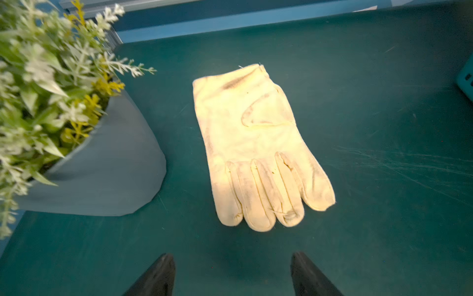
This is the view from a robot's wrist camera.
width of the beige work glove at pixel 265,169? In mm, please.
127 mm
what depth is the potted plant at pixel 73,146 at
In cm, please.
11 cm
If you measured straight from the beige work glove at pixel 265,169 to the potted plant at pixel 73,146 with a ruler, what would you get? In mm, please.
173 mm
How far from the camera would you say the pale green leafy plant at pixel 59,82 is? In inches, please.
4 in
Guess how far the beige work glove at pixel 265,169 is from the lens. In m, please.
0.20 m
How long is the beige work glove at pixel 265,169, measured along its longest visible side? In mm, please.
235 mm
